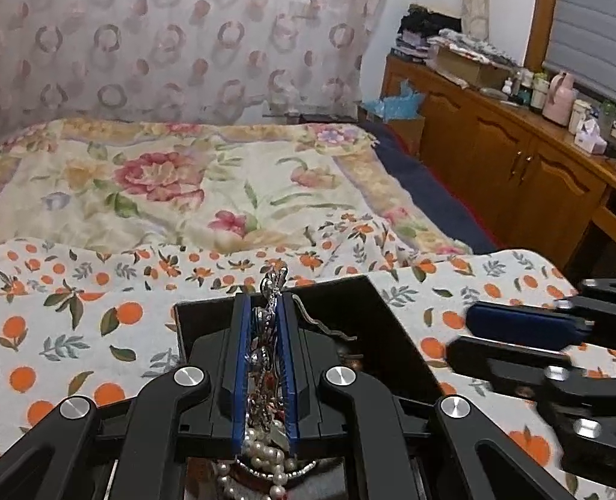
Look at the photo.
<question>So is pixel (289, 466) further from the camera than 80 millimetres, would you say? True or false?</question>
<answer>true</answer>
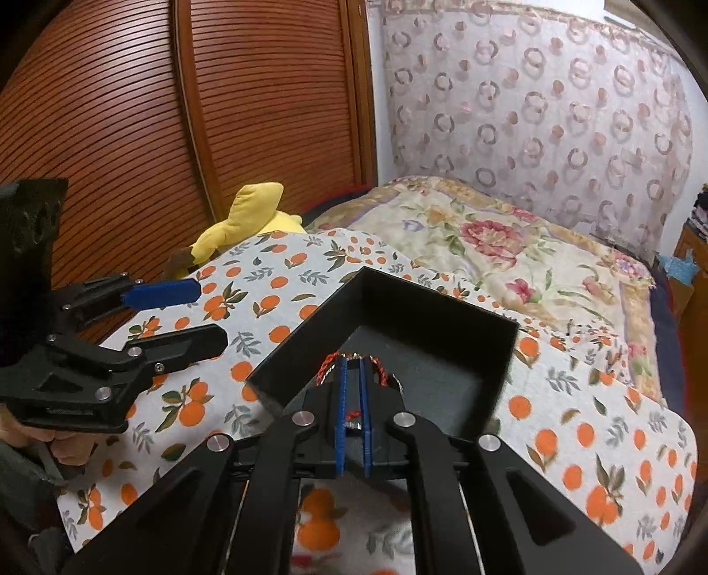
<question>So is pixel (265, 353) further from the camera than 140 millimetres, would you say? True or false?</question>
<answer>true</answer>
